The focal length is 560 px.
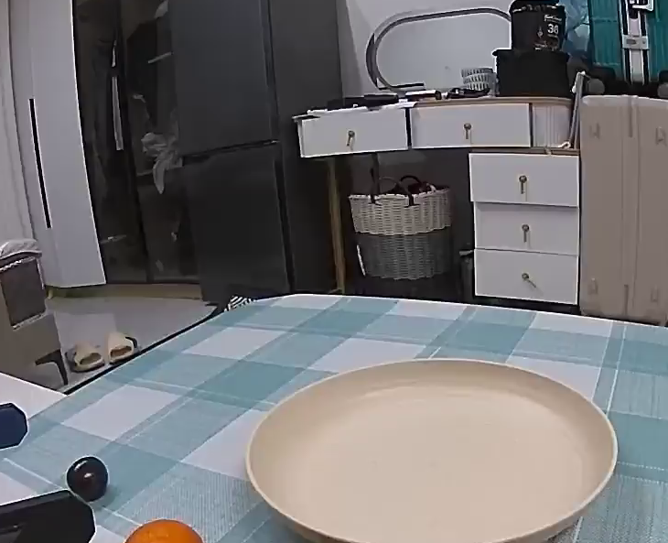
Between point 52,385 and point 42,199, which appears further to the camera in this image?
point 42,199

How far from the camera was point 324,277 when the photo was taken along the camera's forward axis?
243.5 centimetres

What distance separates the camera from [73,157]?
3.06 m

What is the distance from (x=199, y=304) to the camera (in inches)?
106.54

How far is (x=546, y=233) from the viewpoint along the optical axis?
180.6cm

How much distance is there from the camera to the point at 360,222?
2.15 m

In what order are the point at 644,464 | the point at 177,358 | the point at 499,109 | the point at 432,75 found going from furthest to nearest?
the point at 432,75 → the point at 499,109 → the point at 177,358 → the point at 644,464

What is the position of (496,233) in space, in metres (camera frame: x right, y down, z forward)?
(0.558, -0.148, 1.911)

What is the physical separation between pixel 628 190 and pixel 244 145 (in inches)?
57.76

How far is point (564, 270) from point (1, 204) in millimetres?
3366

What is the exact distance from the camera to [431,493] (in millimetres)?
285

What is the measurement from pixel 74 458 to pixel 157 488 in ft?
0.31

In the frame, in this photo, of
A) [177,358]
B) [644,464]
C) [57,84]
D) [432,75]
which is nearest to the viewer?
[644,464]

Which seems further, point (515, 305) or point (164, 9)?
point (164, 9)

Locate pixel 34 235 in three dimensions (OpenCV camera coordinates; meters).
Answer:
(-2.029, -0.355, 3.459)

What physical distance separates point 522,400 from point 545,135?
5.325ft

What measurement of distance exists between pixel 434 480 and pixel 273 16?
218.9 centimetres

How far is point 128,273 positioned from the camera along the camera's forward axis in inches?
123.04

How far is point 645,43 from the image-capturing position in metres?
1.52

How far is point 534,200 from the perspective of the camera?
1.80m

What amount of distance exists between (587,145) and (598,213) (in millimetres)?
229

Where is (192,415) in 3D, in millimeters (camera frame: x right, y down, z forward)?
(-117, 113, 439)
